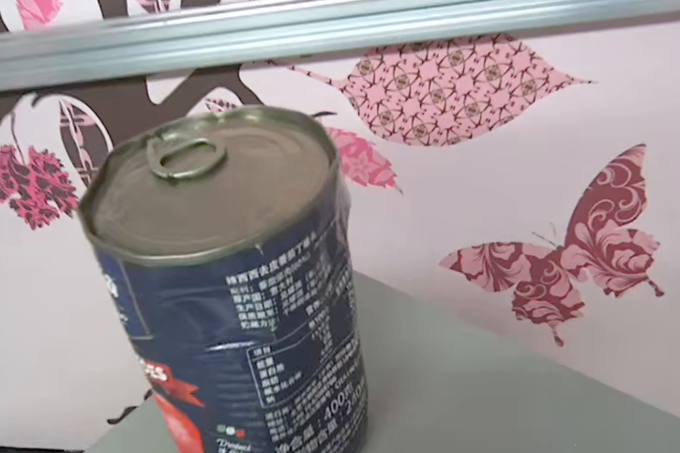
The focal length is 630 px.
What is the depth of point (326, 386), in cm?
20.1
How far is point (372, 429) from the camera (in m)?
0.240
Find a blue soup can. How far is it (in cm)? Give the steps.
Position in the image: (216, 205)
Edge pixels: (136, 351), (350, 267)
Size in the image = √((350 − 136)² + (351 − 267)²) = 230 px
Physical size ≈ 6.5 cm
Depth = focal length × physical size ÷ size in the image = 630 × 6.5 ÷ 230 = 17.8 cm
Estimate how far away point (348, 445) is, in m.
0.222
